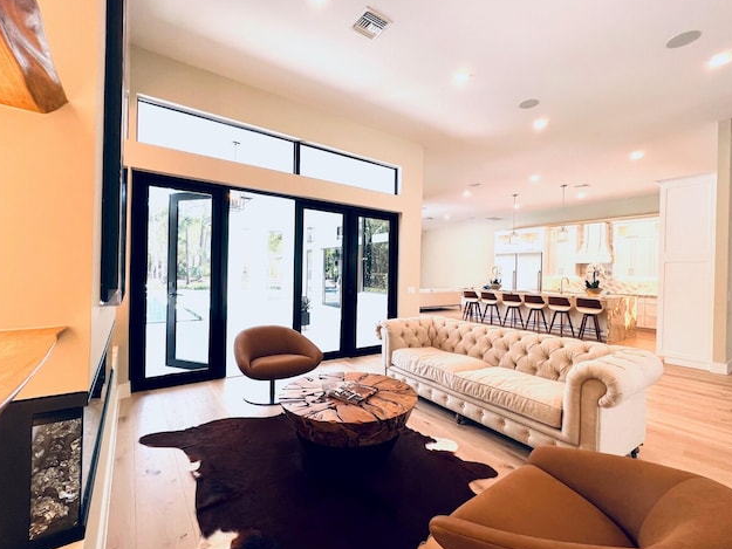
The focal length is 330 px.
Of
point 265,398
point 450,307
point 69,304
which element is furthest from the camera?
point 450,307

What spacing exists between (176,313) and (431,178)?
6154 millimetres

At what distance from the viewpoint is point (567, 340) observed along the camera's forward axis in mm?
2971

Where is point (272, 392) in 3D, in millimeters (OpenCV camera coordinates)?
(-983, 1240, 3449)

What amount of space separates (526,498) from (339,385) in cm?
155

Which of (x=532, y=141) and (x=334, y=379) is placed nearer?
(x=334, y=379)

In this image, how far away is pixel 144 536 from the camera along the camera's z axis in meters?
1.69

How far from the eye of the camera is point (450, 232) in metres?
14.3

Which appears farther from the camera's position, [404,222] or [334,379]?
[404,222]

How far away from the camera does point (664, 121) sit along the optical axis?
4.77m

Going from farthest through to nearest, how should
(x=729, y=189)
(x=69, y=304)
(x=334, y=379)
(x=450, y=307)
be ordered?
(x=450, y=307) > (x=729, y=189) > (x=334, y=379) > (x=69, y=304)

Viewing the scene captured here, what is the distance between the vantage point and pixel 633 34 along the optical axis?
3035 mm

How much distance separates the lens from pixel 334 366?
15.6 feet

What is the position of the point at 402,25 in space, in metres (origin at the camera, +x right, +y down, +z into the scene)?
(0.33, -2.26, 2.98)

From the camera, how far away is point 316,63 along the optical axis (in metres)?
3.62

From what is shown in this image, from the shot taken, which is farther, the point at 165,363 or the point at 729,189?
the point at 729,189

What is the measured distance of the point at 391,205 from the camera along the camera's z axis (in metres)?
5.53

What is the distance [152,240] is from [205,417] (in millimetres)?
2026

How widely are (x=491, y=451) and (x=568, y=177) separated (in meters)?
7.01

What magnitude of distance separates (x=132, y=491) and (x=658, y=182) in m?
7.80

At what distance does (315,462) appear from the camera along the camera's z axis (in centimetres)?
234

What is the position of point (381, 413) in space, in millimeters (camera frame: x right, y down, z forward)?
(95, 877, 2078)

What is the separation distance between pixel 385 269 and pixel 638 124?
14.2ft
